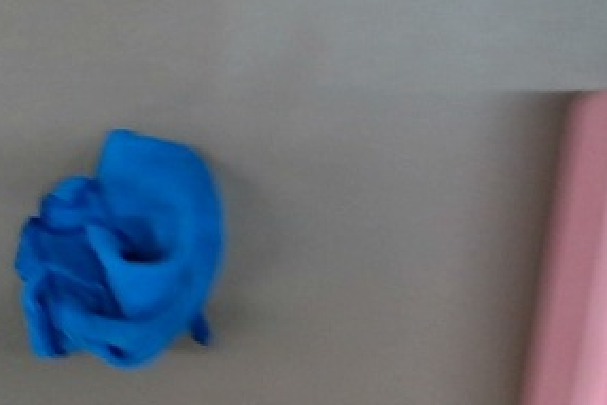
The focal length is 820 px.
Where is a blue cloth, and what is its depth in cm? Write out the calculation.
Position in the image: (122, 247)
Opposite edges: (105, 359), (135, 134)
Size in the image = sqrt((135 - 105)**2 + (359 - 134)**2) = 227 px
Actual size ~ 12.3 cm
Depth = focal length * actual size / size in the image = 820 * 12.3 / 227 = 44.4 cm
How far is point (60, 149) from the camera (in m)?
0.461
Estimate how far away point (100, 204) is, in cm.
44.2
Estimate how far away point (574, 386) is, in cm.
40.9
